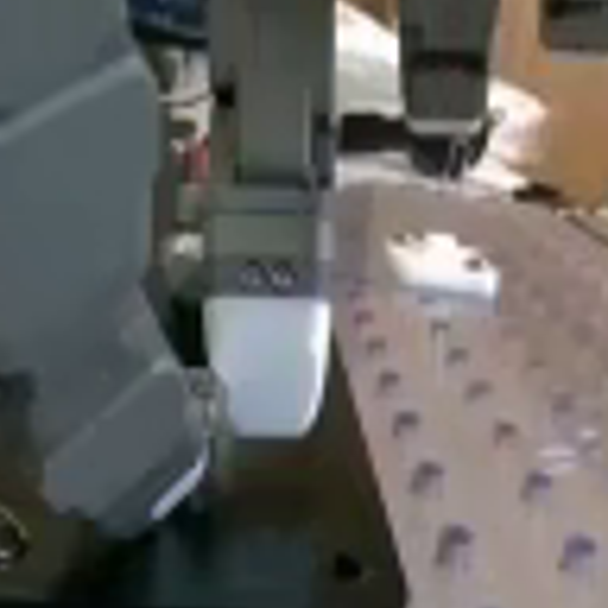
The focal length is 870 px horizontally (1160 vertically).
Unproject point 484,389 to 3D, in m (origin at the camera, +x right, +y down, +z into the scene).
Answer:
(0.049, 0.018, 0.232)

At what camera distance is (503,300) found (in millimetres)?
323

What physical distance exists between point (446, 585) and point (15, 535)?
2.67 inches

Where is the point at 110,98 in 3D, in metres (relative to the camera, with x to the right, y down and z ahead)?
(-0.016, -0.013, 0.078)

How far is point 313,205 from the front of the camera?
139 mm

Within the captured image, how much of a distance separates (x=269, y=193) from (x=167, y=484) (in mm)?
38

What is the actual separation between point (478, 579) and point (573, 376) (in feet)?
0.39

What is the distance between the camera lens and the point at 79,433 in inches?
3.85

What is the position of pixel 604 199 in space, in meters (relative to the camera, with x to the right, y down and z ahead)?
(1.019, -0.268, 2.861)

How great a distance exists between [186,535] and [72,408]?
43 mm

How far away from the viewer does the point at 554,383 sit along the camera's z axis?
24.6cm

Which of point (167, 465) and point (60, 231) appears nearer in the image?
point (60, 231)

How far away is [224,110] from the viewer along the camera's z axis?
136 mm

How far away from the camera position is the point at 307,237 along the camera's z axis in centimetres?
13.9

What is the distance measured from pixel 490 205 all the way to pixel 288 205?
41.5cm

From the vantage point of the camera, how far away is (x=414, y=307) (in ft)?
0.97

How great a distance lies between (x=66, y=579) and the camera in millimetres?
120

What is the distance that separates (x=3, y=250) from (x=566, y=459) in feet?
0.50

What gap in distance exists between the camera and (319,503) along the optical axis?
146 mm
